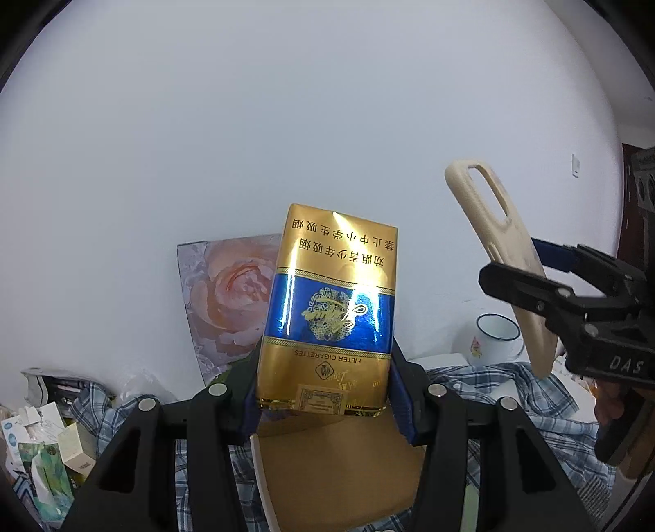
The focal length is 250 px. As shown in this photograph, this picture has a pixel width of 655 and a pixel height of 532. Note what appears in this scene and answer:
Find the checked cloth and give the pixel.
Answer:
(540, 391)

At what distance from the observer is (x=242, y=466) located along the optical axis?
25.7 centimetres

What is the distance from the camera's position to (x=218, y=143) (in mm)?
262

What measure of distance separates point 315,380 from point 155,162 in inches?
12.64

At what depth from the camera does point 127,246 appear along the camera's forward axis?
26.1 cm

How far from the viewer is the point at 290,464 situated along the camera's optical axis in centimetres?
27.6

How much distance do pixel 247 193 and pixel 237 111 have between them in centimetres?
11.3

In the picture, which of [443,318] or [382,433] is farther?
[443,318]

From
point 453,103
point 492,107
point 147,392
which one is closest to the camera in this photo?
point 147,392

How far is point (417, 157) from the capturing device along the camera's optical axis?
353mm

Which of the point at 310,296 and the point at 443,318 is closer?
the point at 310,296

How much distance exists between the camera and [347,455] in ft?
0.958

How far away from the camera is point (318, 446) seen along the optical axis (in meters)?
0.305

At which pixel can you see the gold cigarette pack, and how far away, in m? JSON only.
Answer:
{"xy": [330, 311], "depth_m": 0.092}

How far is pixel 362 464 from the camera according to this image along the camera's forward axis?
0.277 meters

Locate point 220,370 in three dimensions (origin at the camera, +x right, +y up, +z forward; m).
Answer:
(-0.150, -0.133, 0.314)

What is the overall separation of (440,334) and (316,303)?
507 millimetres

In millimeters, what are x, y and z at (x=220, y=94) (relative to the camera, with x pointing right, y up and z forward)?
(-135, 231, 237)

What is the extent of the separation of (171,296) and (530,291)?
37.9cm
